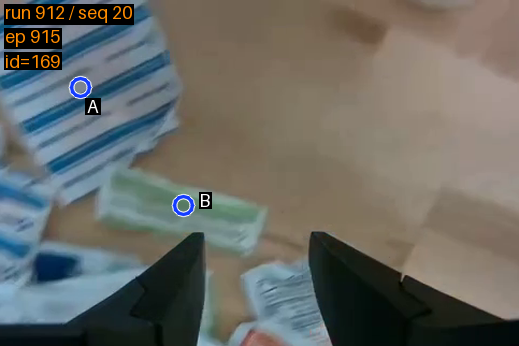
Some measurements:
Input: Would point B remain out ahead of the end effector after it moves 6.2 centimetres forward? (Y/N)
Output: N
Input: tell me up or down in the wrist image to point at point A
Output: up
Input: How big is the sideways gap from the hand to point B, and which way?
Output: left: 2.9 centimetres
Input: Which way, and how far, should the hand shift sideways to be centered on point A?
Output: left: 6.4 centimetres
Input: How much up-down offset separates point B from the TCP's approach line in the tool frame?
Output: up: 0.4 centimetres
